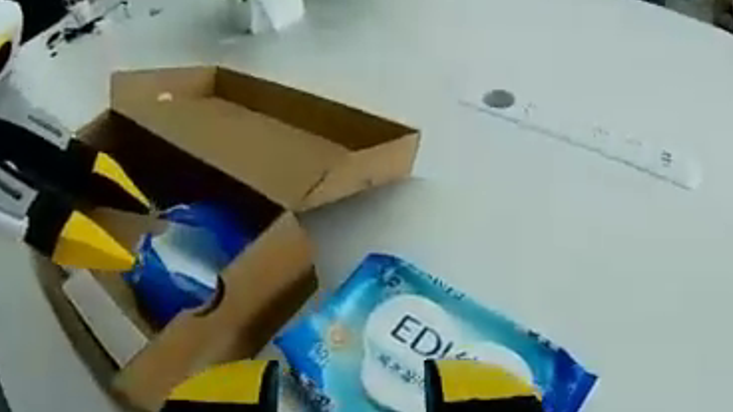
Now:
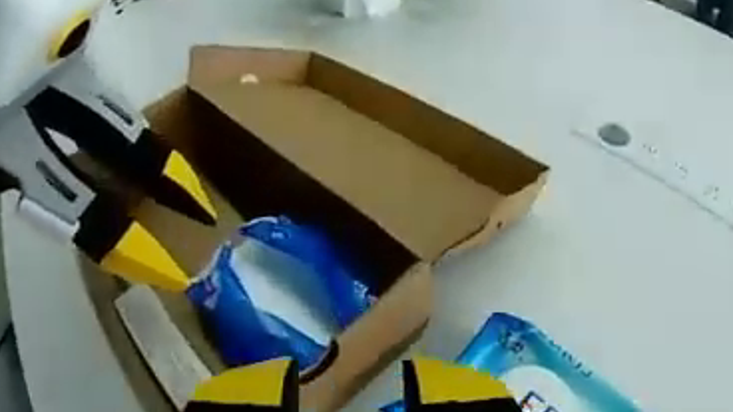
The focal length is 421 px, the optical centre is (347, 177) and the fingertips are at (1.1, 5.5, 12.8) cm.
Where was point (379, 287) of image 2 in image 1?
[254, 237]
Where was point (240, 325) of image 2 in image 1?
[158, 287]
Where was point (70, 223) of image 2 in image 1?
[20, 219]
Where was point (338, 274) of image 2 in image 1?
[235, 238]
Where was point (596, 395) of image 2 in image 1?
[471, 314]
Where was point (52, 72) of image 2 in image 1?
out of view
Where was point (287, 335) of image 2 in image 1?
[194, 287]
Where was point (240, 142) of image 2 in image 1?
[157, 148]
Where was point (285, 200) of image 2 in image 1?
[196, 189]
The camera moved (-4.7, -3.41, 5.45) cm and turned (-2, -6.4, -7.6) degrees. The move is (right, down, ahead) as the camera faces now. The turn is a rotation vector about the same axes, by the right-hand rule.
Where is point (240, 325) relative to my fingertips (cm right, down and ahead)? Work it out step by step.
In image 1: (158, 287)
Lens distortion: large, but it mostly cancels out here
Without the rotation = (158, 287) rotated by (2, 6.4, 7.6) degrees = (202, 246)
Shift in y = 246 − 325 = -79 px
Pixels from centre = 246 − 177 = 69 px
Depth = (focal length × move down − pixels from centre × move ahead) ÷ shift = (421 × (-3.41) − 69 × 5.45) ÷ (-79) = (-1435.61 − 376.05) ÷ (-79) = -1811.66 ÷ (-79) = 22.9 cm
Right of the camera ≈ -6.3 cm
Down from the camera ≈ 8.7 cm
Offset = (right, down, depth) − fingertips = (-6.3, 8.7, 22.9) − (1.1, 5.5, 12.8) = (-7.4, 3.2, 10.1) cm
Would the fingertips close on that exact spot? no
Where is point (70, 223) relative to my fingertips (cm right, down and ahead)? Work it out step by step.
In image 1: (20, 219)
Lens distortion: too large to triangulate
Depth ≈ 16.1 cm
Right of the camera ≈ -12.6 cm
Down from the camera ≈ 2.1 cm
Offset = (right, down, depth) − fingertips = (-12.6, 2.1, 16.1) − (1.1, 5.5, 12.8) = (-13.7, -3.4, 3.3) cm
Would the fingertips close on that exact spot? no
